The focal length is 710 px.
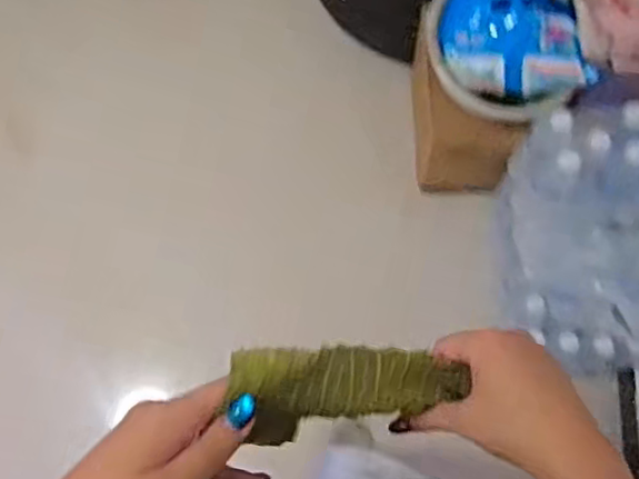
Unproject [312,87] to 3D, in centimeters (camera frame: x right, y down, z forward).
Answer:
(-1.4, -35.5, 167.9)

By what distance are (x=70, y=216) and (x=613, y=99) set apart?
1414mm

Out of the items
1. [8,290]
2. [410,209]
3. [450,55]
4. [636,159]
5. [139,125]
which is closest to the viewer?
[636,159]

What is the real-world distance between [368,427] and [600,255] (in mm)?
591

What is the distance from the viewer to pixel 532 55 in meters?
1.12

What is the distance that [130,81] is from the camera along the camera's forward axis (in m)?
1.75

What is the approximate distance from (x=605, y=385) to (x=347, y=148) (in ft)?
2.51

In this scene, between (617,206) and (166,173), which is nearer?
(617,206)

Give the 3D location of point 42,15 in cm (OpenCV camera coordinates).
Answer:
(-63.3, -51.4, 169.5)

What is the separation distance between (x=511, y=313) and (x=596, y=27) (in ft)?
1.70

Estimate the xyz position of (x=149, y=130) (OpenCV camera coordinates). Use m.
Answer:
(-0.415, -0.266, 1.784)

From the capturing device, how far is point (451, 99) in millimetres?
1193

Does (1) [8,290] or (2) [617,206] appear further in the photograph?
(1) [8,290]

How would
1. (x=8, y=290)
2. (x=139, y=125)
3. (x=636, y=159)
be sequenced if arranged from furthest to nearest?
1. (x=8, y=290)
2. (x=139, y=125)
3. (x=636, y=159)

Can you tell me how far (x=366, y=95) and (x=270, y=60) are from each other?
0.797 ft

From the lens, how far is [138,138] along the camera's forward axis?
179.1cm

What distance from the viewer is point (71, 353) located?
7.080 feet

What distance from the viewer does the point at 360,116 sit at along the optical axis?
64.73 inches

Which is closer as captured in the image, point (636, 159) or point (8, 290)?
point (636, 159)

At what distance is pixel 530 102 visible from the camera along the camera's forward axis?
117.0cm

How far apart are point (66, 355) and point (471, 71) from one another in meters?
1.58

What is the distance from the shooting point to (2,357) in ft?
7.48

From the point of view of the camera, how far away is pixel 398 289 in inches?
62.08
